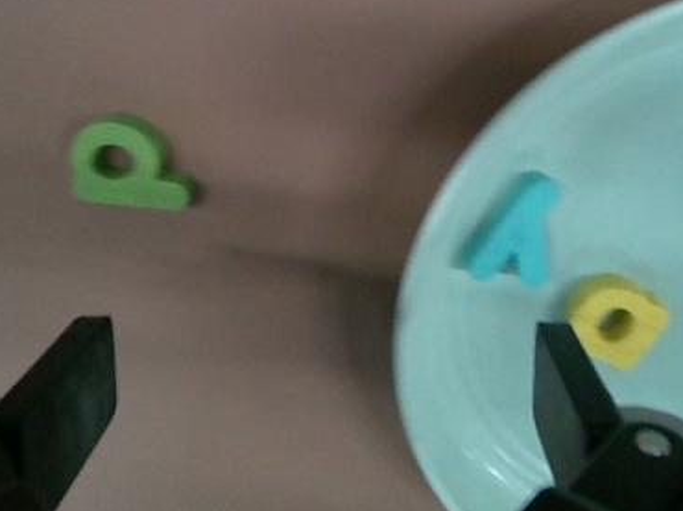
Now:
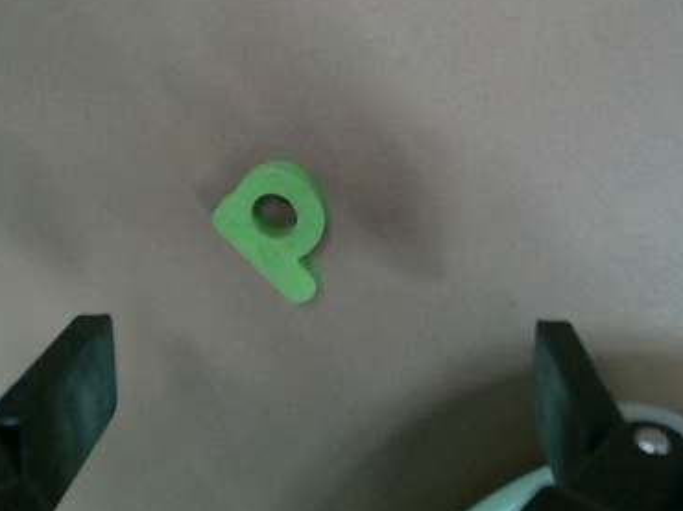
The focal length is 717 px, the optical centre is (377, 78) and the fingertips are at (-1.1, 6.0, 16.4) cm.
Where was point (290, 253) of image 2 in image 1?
[147, 178]
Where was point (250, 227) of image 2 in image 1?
[103, 182]
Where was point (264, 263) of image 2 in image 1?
[133, 198]
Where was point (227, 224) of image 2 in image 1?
[85, 190]
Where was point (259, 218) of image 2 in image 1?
[107, 169]
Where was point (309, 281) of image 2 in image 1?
[178, 188]
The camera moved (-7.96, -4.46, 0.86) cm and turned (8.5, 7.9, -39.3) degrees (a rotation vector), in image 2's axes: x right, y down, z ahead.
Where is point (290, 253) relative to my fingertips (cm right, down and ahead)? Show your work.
Same point in image 1: (147, 178)
Lens distortion: small
Without the rotation = (147, 178) rotated by (-8.5, -7.9, 39.3) degrees = (-14, 72)
Disparity in x = -14 - 290 = -304 px
Pixels from centre = -14 - 377 = -391 px
Depth = (focal length · move right - pixels from centre · move ahead) / disparity = (717 · (-7.96) - (-391) · 0.86) / (-304) = (-5707.32 - (-336.26)) / (-304) = -5371.06 / (-304) = 17.7 cm
Right of the camera = (x - centre x) · depth / focal length = (290 - 377) · 17.7 / 717 = -2.1 cm
Down from the camera = (y - centre y) · depth / focal length = (253 - 78) · 17.7 / 717 = 4.3 cm
Offset = (right, down, depth) - fingertips = (-2.1, 4.3, 17.7) - (-1.1, 6.0, 16.4) = (-1.0, -1.7, 1.3) cm
If I closed now, would that point be between the fingertips? no
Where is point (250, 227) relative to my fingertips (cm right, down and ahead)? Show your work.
Same point in image 1: (103, 182)
Lens distortion: small
Without the rotation = (103, 182) rotated by (-8.5, -7.9, 39.3) degrees = (-55, 45)
Disparity in x = -55 - 250 = -305 px
Pixels from centre = -55 - 377 = -432 px
Depth = (focal length · move right - pixels from centre · move ahead) / disparity = (717 · (-7.96) - (-432) · 0.86) / (-305) = (-5707.32 - (-371.52)) / (-305) = -5335.8 / (-305) = 17.5 cm
Right of the camera = (x - centre x) · depth / focal length = (250 - 377) · 17.5 / 717 = -3.1 cm
Down from the camera = (y - centre y) · depth / focal length = (227 - 78) · 17.5 / 717 = 3.6 cm
Offset = (right, down, depth) - fingertips = (-3.1, 3.6, 17.5) - (-1.1, 6.0, 16.4) = (-2.0, -2.4, 1.1) cm
If I closed now, would that point be between the fingertips? no
